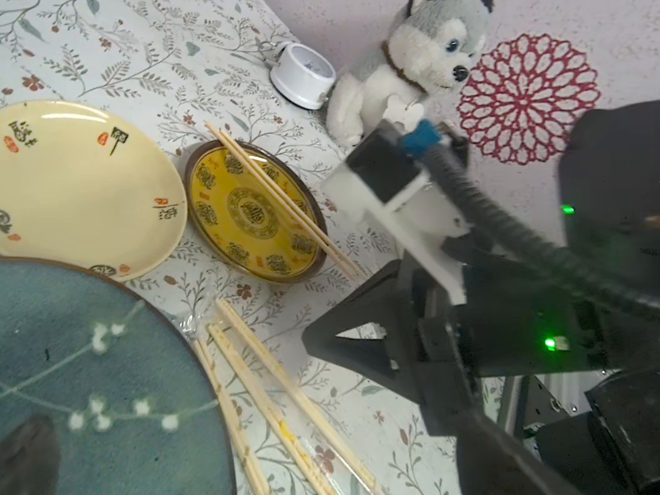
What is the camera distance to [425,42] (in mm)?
480

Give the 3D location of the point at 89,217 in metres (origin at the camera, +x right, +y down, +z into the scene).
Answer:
(-0.165, -0.019, 0.261)

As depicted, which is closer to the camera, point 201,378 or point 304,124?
point 201,378

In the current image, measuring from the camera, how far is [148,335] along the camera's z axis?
0.748 ft

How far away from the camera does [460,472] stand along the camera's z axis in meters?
0.102

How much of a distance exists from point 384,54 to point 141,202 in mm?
375

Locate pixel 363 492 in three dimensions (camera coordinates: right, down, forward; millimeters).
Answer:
(19, 152, 302)

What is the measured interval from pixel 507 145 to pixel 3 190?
642 mm

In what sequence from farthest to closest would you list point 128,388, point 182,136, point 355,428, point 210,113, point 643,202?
1. point 210,113
2. point 182,136
3. point 355,428
4. point 128,388
5. point 643,202

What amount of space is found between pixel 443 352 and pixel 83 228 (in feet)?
0.743

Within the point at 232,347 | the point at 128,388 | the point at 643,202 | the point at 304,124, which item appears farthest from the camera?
the point at 304,124

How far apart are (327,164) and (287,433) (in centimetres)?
30.6

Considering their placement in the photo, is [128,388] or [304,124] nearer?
[128,388]

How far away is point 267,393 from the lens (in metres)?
0.291

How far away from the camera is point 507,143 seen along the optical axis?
25.80 inches

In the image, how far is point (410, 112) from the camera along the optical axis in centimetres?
54.5

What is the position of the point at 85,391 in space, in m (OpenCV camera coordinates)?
(-0.128, 0.070, 0.206)

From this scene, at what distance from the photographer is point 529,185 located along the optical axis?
664mm

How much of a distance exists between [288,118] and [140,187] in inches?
9.80

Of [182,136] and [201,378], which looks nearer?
[201,378]

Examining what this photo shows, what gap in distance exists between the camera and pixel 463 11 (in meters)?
0.466

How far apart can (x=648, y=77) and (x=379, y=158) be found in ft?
1.726

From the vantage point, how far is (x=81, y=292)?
21.3cm
